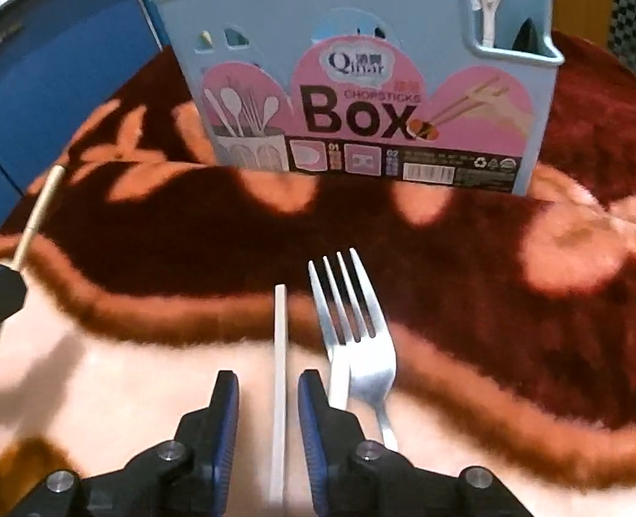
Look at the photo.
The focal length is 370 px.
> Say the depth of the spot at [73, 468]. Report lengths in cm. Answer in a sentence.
The spot at [73, 468] appears at a camera distance of 10.9 centimeters.
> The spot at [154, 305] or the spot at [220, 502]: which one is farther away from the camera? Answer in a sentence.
Between the spot at [154, 305] and the spot at [220, 502], the object deeper in the scene is the spot at [154, 305].
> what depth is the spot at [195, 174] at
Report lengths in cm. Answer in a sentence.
The spot at [195, 174] lies at roughly 20.0 centimeters from the camera.
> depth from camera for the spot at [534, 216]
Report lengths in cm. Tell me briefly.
The depth of the spot at [534, 216] is 15.7 centimeters.
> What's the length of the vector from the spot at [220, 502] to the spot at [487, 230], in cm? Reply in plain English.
Straight-line distance, the spot at [220, 502] to the spot at [487, 230]: 14.8 centimeters.
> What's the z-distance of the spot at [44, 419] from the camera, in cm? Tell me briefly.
The spot at [44, 419] sits 12.3 centimeters from the camera.
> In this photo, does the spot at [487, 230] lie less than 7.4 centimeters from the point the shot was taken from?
Nope.
